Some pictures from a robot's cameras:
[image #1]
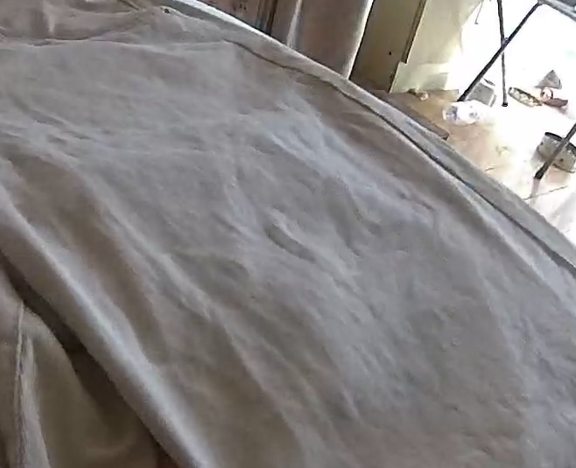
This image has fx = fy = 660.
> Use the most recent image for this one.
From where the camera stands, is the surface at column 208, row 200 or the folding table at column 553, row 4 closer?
surface at column 208, row 200
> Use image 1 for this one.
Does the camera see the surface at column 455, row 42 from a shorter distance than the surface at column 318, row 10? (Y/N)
N
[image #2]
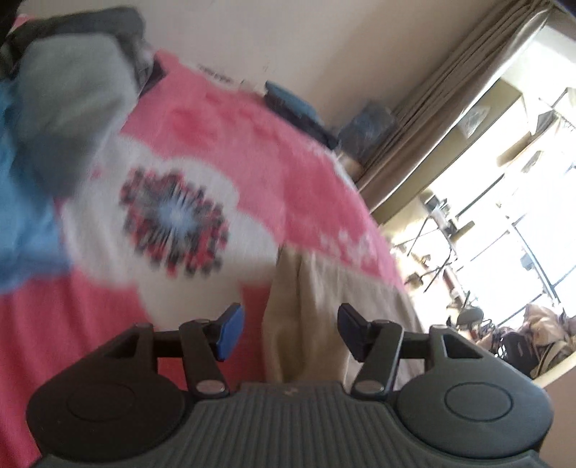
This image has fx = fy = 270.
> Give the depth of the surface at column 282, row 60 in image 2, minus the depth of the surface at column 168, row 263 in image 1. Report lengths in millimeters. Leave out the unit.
1093
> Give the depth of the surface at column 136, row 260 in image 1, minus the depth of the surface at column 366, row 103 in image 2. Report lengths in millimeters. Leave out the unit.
-1348
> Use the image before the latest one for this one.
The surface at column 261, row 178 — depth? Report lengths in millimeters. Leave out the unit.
275
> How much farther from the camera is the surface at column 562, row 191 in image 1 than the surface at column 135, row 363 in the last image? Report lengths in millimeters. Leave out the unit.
1757
